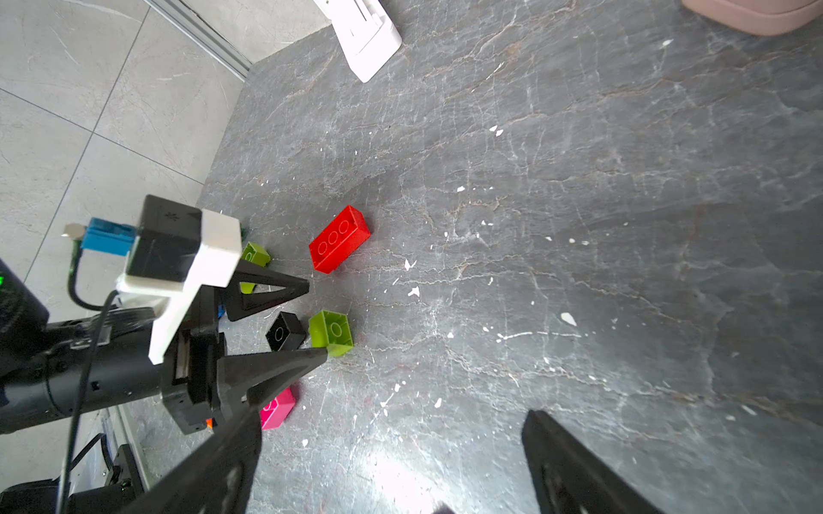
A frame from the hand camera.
the lime square brick near column 330, row 330 - width (centimeters): 3
measured depth of the lime square brick near column 330, row 330 (centimeters): 26
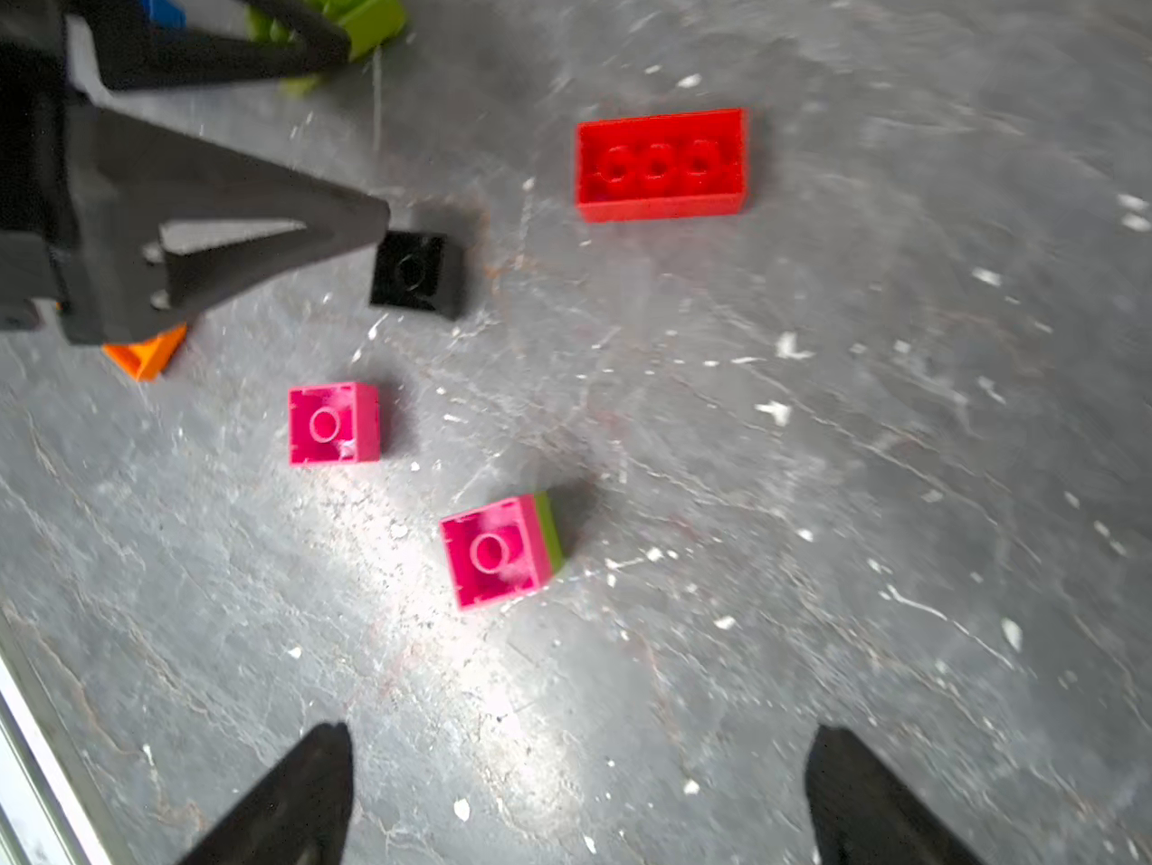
the pink square near column 334, row 413 - width (centimeters): 4
measured depth of the pink square near column 334, row 413 (centimeters): 25
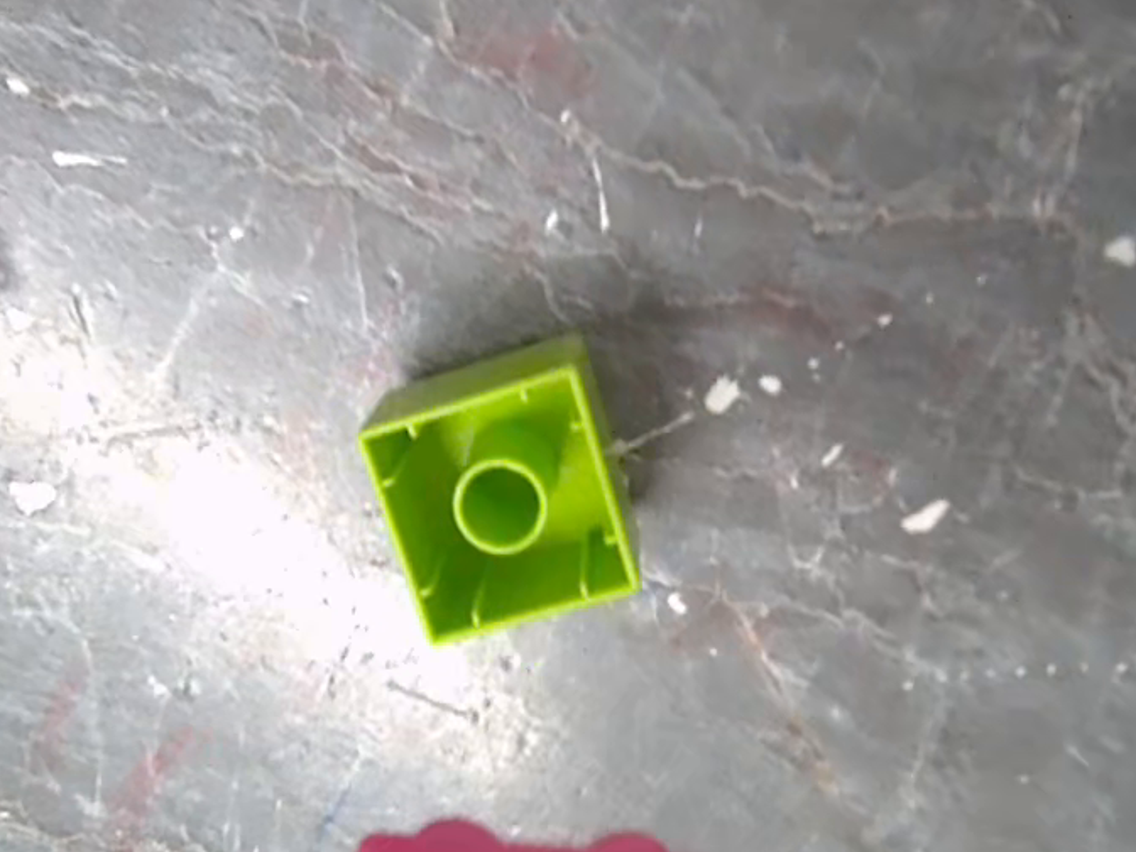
the small lime square brick near column 484, row 443 - width (centimeters): 3
measured depth of the small lime square brick near column 484, row 443 (centimeters): 16
